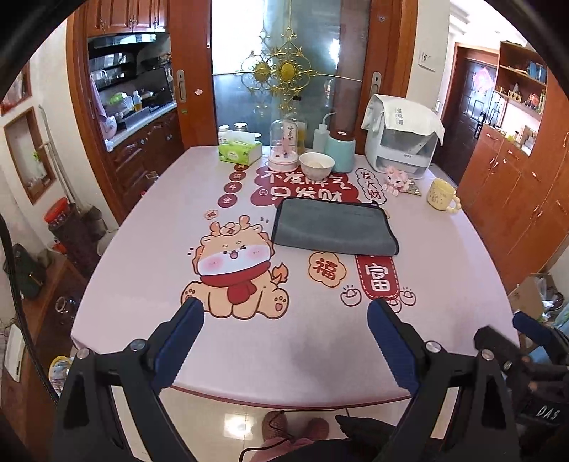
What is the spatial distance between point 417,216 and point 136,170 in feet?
5.980

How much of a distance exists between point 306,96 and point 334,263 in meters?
0.684

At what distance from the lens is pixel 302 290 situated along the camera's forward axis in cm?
41.3

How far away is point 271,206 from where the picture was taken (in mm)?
584

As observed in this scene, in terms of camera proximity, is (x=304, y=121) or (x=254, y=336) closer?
(x=254, y=336)

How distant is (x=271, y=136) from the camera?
0.652 m

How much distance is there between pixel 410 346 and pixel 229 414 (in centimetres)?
108.1

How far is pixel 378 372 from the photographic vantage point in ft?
0.985

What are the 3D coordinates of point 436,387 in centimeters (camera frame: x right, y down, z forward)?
(5.0, 4.8, 4.5)

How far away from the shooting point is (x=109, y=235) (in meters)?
1.262

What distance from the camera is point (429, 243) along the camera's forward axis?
51.1cm

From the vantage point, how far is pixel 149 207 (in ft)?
1.884

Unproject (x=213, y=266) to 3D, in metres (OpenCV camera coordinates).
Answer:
(-0.147, 0.053, 0.444)

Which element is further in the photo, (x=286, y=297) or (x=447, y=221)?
(x=447, y=221)

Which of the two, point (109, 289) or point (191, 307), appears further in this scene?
point (109, 289)

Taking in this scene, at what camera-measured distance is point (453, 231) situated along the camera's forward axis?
0.553 metres

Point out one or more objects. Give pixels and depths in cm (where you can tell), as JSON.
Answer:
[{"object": "teal canister", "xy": [340, 147], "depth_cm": 65.6}, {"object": "white appliance", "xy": [401, 139], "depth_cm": 64.4}, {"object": "grey towel", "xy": [333, 225], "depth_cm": 52.7}, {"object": "green tissue box", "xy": [240, 150], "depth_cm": 70.1}, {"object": "glass dome", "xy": [283, 149]}, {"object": "pink printed table", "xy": [445, 284], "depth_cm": 41.8}]

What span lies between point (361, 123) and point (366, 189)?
0.339 meters
